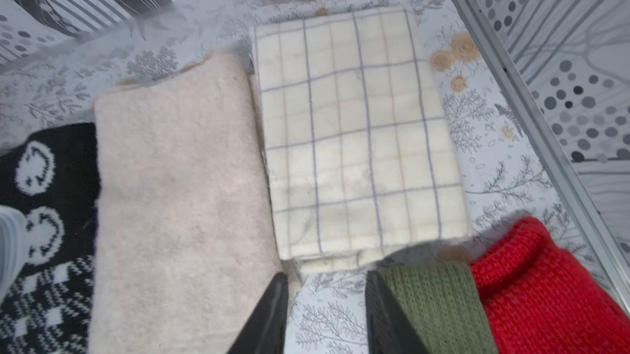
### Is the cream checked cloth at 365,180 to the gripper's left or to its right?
right

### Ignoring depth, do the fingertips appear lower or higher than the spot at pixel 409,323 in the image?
higher

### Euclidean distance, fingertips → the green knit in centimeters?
18.3 cm

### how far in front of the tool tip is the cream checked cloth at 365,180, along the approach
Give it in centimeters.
15.9 cm

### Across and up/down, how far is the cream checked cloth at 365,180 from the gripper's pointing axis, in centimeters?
4.0 cm to the right, then 6.2 cm down

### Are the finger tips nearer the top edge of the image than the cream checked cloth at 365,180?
no

